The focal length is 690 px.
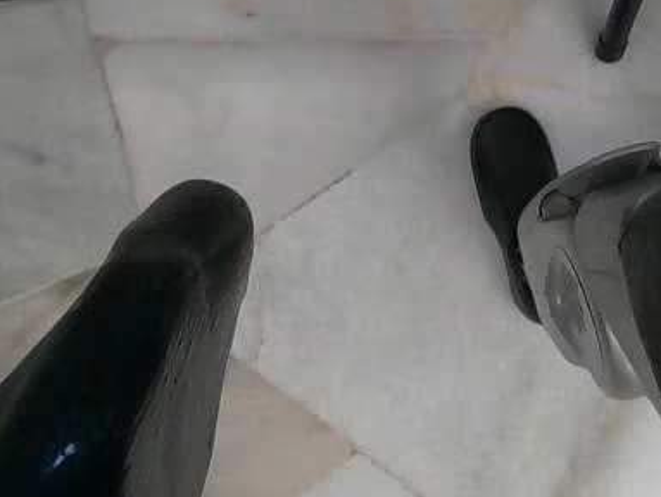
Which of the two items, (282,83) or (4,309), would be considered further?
(4,309)

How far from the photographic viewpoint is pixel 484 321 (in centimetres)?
61.6

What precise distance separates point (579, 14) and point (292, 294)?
1.133ft

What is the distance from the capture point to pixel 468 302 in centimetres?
61.5

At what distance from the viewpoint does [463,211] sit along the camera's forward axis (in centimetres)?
60.2

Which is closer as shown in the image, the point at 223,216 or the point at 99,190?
the point at 223,216

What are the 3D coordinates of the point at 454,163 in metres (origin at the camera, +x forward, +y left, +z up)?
(0.595, -0.109, 0.074)

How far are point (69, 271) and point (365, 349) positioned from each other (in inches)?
10.92

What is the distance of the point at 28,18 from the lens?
0.614m

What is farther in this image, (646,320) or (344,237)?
(344,237)

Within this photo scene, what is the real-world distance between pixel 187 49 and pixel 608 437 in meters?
0.506

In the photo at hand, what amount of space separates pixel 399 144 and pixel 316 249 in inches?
4.64

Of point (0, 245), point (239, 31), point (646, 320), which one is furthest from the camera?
point (0, 245)

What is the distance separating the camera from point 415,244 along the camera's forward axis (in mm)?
612

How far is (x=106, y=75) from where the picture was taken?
2.022 feet

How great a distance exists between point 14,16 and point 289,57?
0.800 ft

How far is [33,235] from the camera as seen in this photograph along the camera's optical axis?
654 millimetres

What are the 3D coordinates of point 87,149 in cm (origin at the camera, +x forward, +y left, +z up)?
(63.2, 21.4, 8.8)

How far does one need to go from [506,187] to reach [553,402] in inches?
8.02

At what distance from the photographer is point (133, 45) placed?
0.608m

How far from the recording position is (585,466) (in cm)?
62.9

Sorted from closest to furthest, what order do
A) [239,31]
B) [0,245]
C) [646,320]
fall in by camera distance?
[646,320], [239,31], [0,245]

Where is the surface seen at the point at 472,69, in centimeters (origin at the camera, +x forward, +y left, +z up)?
(57.9, -12.1, 15.2)
